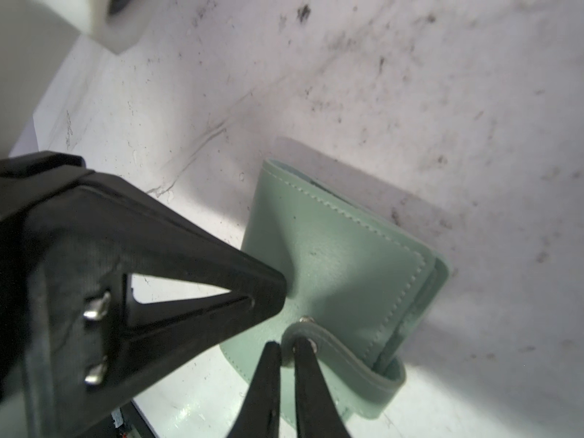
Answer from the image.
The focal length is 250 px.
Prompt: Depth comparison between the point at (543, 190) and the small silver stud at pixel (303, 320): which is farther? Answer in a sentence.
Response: The small silver stud at pixel (303, 320) is more distant.

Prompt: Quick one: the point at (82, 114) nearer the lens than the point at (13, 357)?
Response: no

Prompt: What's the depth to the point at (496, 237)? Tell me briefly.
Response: Around 7.5 cm.

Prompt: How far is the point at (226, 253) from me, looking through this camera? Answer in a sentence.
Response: It's 8.9 cm away.

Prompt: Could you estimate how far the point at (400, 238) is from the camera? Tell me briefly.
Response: Roughly 8.2 cm.

